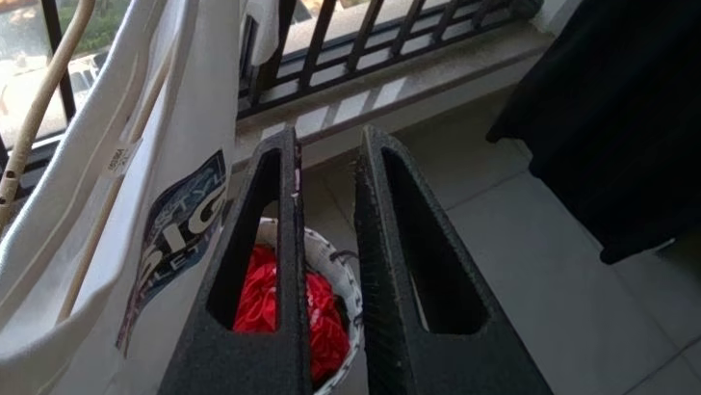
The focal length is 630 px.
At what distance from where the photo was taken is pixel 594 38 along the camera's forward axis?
3.064ft

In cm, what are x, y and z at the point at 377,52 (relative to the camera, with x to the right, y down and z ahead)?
(5.7, -30.2, 131.2)

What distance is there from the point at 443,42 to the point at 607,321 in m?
0.73

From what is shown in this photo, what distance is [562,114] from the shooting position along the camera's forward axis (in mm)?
1064

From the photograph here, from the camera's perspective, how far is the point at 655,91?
3.061 ft

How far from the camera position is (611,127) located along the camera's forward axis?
102.9 centimetres

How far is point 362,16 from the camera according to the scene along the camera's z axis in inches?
48.86

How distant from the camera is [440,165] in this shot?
152.1cm

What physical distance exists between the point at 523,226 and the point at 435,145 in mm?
275

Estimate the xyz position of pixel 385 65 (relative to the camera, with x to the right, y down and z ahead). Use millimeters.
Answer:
(73, -277, 1332)

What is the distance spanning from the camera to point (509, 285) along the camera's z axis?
1.45 metres

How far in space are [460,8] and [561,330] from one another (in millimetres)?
748

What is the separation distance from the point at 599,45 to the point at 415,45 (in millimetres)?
498

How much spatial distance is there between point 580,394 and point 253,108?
917 millimetres

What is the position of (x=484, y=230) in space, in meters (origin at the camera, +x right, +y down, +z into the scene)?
(0.304, 0.075, 1.486)

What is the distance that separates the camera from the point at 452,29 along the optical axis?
1.43m

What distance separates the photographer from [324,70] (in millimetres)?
1260

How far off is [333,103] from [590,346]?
783 millimetres
